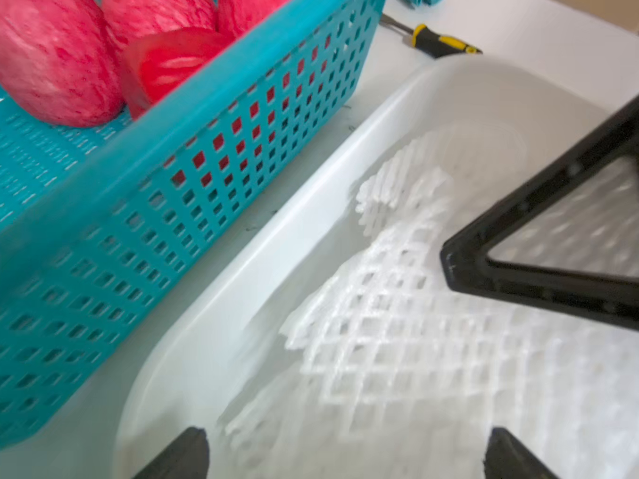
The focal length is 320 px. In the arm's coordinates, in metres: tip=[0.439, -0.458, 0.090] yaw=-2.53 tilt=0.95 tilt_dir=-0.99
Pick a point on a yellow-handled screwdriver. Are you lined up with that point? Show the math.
Yellow-handled screwdriver: at (438, 45)
Going straight down, the gripper lands at: (341, 441)
Offset right in the picture ≈ 0.078 m
Offset up in the picture ≈ 0.266 m
Picture right, in the arm's axes = (cos(yaw), sin(yaw)) = (cos(-2.53), sin(-2.53)) = (-0.819, -0.574)
Picture up, in the arm's axes = (-sin(yaw), cos(yaw)) = (0.574, -0.819)
Move = offset right × picture right + offset up × picture up = 0.078 × (-0.819, -0.574) + 0.266 × (0.574, -0.819) = (0.089, -0.263) m
Goal = tip + move = (0.439, -0.458) + (0.089, -0.263) = (0.528, -0.721) m
Length of the move = √(0.089² + (-0.263)²) = 0.278 m
Lined up (within 0.02 m)? 0.278 ≥ 0.02, so no
